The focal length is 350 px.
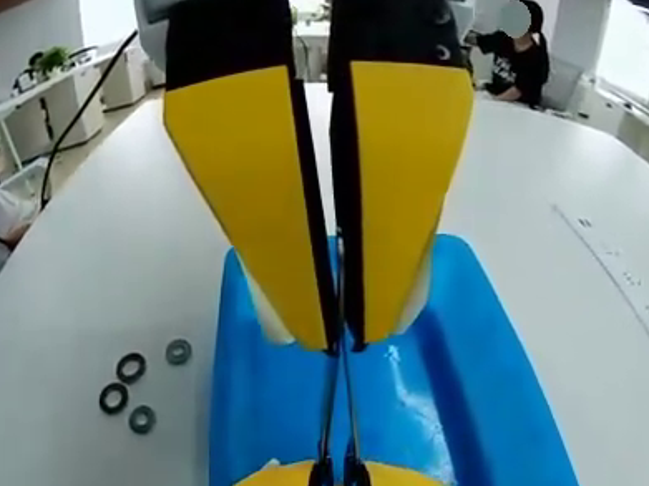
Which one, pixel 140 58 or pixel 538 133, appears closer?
pixel 538 133

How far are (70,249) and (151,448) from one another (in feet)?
0.68

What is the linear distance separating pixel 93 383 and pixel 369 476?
0.539ft

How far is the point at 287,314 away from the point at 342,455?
0.373 feet

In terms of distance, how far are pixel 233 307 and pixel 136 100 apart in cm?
437.3

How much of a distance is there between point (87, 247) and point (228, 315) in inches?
7.74

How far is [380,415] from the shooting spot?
0.15m

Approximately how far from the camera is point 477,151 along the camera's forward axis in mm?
414

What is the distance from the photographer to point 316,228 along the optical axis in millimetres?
54

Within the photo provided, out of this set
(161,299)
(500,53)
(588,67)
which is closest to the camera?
(161,299)

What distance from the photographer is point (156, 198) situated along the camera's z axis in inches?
12.10

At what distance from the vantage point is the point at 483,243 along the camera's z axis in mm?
261

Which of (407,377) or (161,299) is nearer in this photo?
(407,377)

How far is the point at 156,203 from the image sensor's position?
0.986 feet

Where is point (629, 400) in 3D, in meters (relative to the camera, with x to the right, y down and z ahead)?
(0.198, 0.091, 0.145)

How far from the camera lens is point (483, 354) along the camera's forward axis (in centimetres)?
13.7

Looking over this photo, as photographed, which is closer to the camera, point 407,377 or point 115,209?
point 407,377

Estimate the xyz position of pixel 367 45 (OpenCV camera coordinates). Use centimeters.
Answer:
(0.6, -3.3, 5.1)

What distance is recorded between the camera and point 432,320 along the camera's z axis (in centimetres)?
18.7

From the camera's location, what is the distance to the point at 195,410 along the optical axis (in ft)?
0.49

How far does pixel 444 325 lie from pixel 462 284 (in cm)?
2.8

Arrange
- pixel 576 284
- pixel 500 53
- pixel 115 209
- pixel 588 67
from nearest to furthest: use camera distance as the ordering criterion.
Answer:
pixel 576 284 < pixel 115 209 < pixel 500 53 < pixel 588 67

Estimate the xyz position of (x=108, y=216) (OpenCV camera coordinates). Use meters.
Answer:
(-0.203, -0.033, 0.288)
